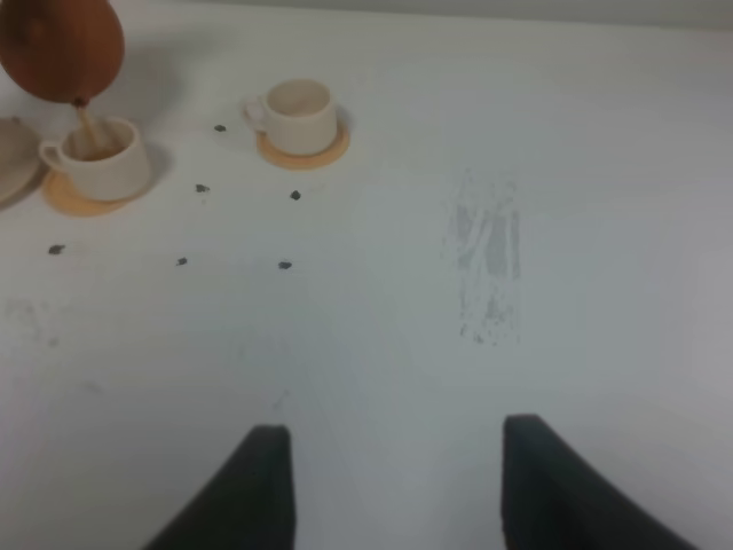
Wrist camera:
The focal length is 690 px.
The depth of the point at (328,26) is 68cm.
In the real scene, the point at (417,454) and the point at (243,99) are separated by 36cm, point to point.
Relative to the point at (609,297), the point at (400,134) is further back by 13cm.
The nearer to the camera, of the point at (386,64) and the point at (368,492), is the point at (368,492).
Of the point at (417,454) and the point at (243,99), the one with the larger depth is the point at (243,99).
